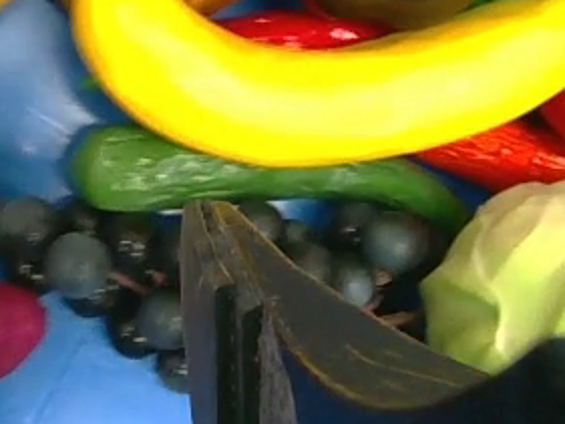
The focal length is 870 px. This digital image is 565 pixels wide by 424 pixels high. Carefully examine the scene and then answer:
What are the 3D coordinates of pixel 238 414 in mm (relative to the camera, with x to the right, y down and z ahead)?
(-6, 24, 107)

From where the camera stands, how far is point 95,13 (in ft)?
0.69

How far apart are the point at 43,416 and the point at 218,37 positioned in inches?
5.29

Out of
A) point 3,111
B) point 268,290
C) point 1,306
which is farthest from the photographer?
point 3,111

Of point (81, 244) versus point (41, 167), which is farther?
point (41, 167)

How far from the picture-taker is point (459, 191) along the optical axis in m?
0.30

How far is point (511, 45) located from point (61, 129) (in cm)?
13.2

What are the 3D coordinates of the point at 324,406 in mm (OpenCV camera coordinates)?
(3, 15, 70)

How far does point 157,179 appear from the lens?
0.25 meters

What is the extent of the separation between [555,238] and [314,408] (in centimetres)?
18.3

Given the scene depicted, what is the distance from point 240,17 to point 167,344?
0.326 feet

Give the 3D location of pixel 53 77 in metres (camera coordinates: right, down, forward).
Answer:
(-0.071, -0.042, 0.262)

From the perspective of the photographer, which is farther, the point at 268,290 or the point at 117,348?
the point at 117,348

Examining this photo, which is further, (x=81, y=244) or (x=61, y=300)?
(x=61, y=300)

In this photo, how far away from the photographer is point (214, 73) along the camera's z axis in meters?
0.22

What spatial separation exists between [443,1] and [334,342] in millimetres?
171

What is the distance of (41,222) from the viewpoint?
23.7 cm

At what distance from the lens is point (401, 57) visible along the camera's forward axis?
23.9cm

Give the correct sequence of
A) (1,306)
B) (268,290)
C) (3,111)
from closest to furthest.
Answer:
(268,290)
(1,306)
(3,111)

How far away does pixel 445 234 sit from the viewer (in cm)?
28.4

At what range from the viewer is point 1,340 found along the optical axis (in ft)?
0.76

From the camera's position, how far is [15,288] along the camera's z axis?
0.791ft

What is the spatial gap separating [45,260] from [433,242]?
115mm
